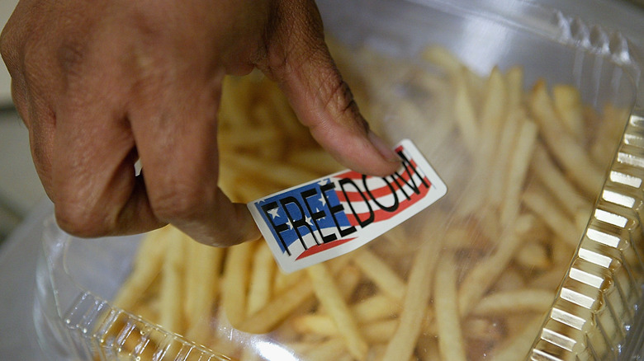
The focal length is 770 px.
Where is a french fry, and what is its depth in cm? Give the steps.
Position in the image: (564, 142)
Endpoints: (532, 91), (595, 193)
Size in pixels = sqrt((595 - 532)**2 + (193 - 91)**2) = 120 px
Real size ~ 4.7 cm
Depth = focal length * real size / size in pixels = 770 * 4.7 / 120 = 30.2 cm
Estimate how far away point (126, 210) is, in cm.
24.8
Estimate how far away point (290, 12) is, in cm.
28.2
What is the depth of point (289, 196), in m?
0.290
